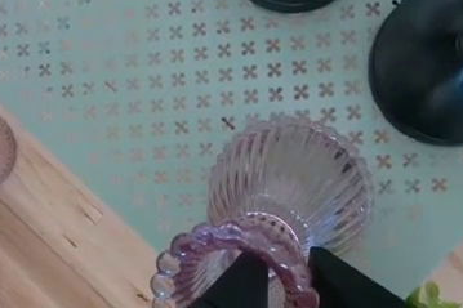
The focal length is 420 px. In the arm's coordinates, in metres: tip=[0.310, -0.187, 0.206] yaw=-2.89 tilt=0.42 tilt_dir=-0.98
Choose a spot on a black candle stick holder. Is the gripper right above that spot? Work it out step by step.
Black candle stick holder: pixel (455, 74)
Going straight down, the gripper lands at: (299, 239)
Offset right in the picture ~ 0.058 m
Offset up in the picture ~ 0.065 m
Picture right, in the arm's axes = (cos(yaw), sin(yaw)) = (cos(-2.89), sin(-2.89)) = (-0.969, -0.249)
Picture up, in the arm's axes = (-sin(yaw), cos(yaw)) = (0.249, -0.969)
Move = offset right * picture right + offset up * picture up = 0.058 * (-0.969, -0.249) + 0.065 * (0.249, -0.969) = (-0.040, -0.077) m
New position = tip + move = (0.310, -0.187) + (-0.040, -0.077) = (0.270, -0.264) m
Length of the move = sqrt((-0.040)**2 + (-0.077)**2) = 0.087 m
Lined up (within 0.02 m)? 0.087 >= 0.02, so no
